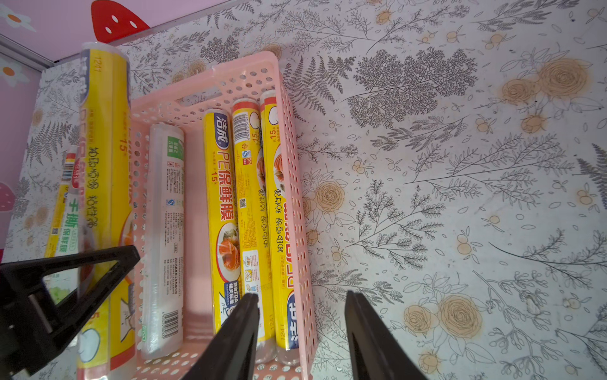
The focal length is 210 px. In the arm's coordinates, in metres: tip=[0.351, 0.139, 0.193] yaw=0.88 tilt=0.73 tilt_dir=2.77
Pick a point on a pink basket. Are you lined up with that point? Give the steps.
Pink basket: pixel (241, 78)
Spot straight below the gripper: (339, 265)
Gap right in the image ~ -0.106 m
Gap up in the image ~ 0.208 m
Image right, in the arm's axes = (cos(yaw), sin(yaw)) = (cos(0.88), sin(0.88)) = (0.637, 0.771)
Image up, in the arm's axes = (-sin(yaw), cos(yaw)) = (-0.771, 0.637)
Move = gap right * image right + gap up * image up = -0.106 * (0.637, 0.771) + 0.208 * (-0.771, 0.637) = (-0.228, 0.051) m
Target = tip + move = (0.351, 0.139) + (-0.228, 0.051) = (0.123, 0.190) m
Length of the move = sqrt((-0.228)**2 + 0.051**2) = 0.234 m
Lined up (within 0.02 m)? 0.234 >= 0.02, so no
